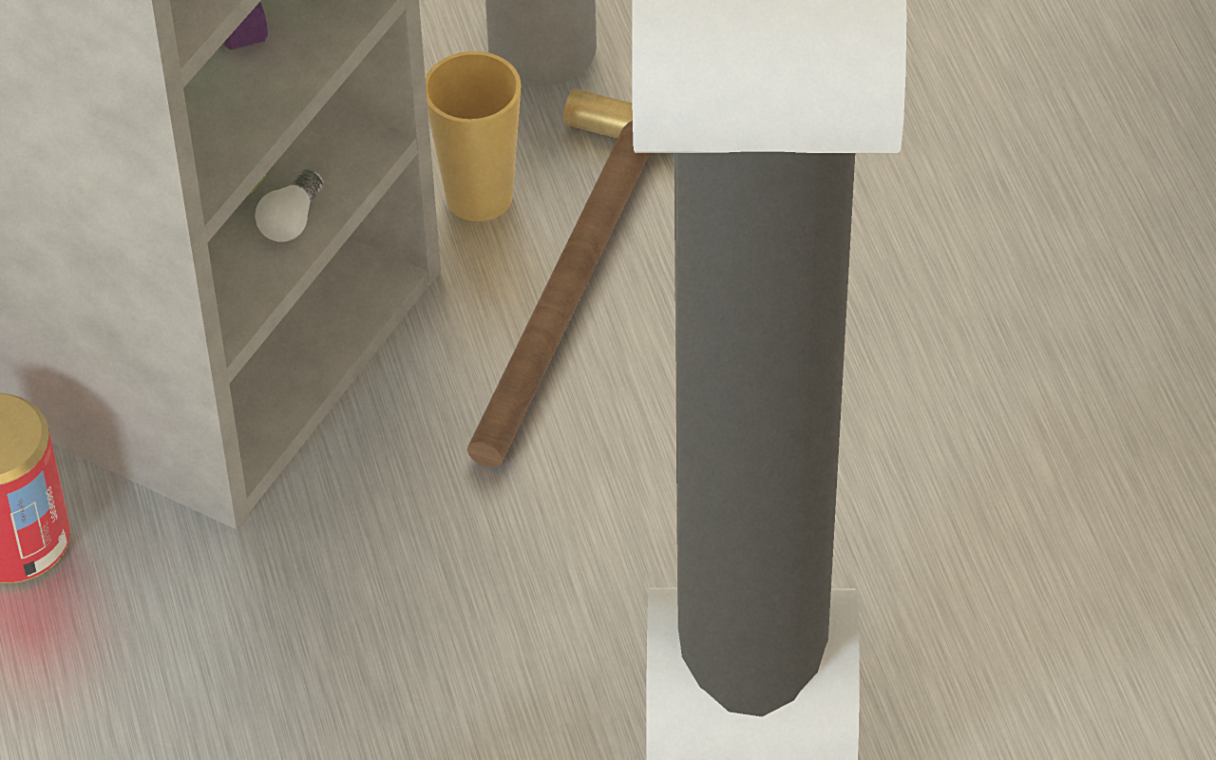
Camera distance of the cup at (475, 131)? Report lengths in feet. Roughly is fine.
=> 8 ft.
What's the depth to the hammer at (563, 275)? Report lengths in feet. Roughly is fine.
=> 8 ft.
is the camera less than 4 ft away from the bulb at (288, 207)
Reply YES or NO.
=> NO.
